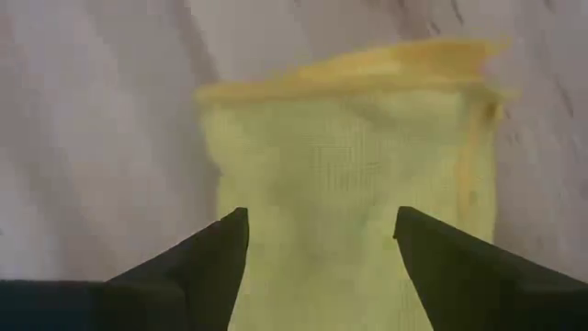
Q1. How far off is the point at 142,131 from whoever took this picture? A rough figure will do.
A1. 14 centimeters.

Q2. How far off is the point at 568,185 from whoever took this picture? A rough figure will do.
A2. 15 centimeters.

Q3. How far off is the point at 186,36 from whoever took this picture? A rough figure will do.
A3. 14 centimeters.

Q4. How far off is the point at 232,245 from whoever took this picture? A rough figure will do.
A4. 8 centimeters.

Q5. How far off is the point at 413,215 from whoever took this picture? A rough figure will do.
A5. 10 centimeters.

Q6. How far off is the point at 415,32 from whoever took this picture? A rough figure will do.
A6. 14 centimeters.

